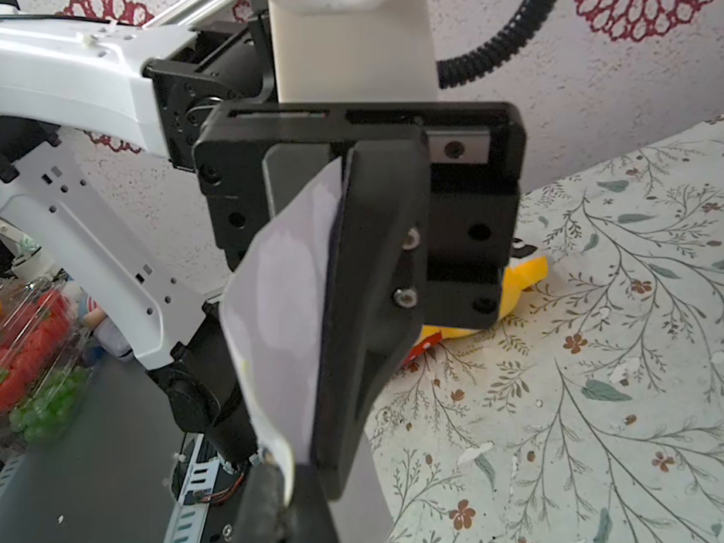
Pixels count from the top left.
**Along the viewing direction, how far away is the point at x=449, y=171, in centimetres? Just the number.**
15.9

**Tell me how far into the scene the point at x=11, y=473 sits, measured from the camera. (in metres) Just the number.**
0.704

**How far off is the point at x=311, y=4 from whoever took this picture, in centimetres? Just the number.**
10.6

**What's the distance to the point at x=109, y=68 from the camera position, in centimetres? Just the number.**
24.4

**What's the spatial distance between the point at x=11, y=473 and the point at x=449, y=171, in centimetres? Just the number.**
81.0

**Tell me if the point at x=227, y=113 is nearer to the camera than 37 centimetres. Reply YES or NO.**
YES

